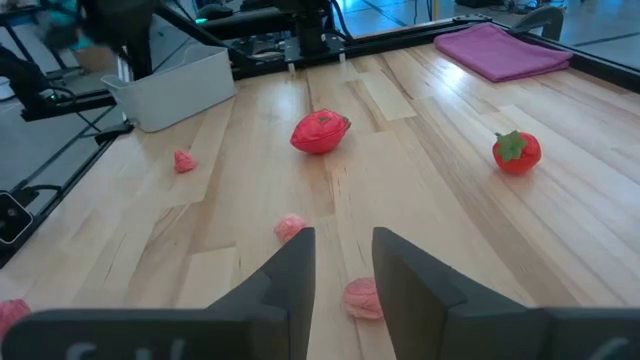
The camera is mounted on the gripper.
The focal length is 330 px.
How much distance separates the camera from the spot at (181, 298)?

25.5 cm.

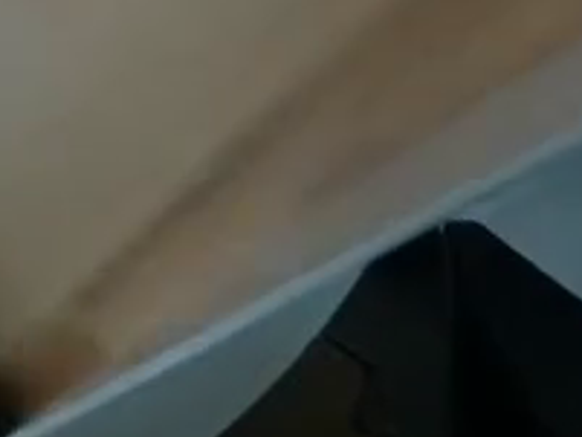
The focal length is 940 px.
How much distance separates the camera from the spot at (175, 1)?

19.1 cm.

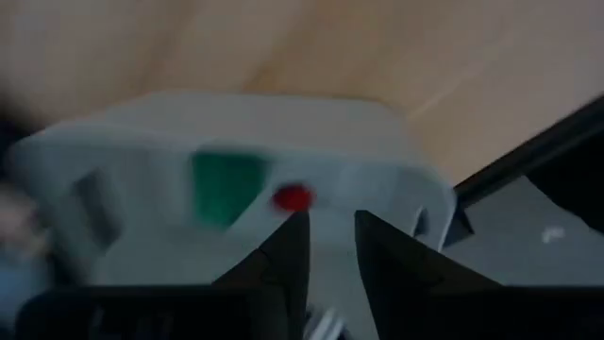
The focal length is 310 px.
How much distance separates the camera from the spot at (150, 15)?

18.4 cm.

